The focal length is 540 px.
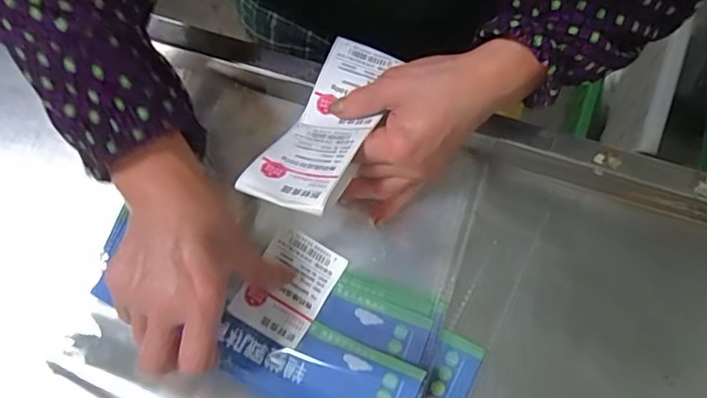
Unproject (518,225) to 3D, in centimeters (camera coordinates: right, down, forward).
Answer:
(12.8, 2.1, 42.2)

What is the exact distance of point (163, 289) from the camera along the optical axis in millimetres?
330

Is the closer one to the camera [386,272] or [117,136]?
[117,136]

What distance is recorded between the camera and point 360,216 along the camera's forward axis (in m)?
0.429

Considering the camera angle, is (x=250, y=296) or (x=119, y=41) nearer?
(x=119, y=41)

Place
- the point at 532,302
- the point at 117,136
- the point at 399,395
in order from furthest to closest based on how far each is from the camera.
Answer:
the point at 532,302, the point at 399,395, the point at 117,136

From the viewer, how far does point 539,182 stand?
1.407ft

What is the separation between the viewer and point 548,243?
422 mm

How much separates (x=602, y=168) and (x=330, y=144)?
20.3cm

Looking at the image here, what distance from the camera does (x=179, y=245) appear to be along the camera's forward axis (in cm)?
32.8

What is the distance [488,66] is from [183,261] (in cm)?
22.7

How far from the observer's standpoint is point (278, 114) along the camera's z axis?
433mm

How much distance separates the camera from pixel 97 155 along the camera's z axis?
1.033 feet

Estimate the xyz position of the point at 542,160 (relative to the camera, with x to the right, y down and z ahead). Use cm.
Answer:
(15.0, -3.1, 43.2)

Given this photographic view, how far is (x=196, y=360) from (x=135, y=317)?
0.049 metres

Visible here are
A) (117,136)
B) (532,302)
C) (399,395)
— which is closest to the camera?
(117,136)

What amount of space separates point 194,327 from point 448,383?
190 mm

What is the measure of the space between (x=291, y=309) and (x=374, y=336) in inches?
2.58

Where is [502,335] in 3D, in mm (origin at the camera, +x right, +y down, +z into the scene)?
(112, 103, 408)

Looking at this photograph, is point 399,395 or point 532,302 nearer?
point 399,395

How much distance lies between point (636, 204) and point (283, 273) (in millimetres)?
283

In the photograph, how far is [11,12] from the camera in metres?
0.301

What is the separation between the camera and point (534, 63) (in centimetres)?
33.9
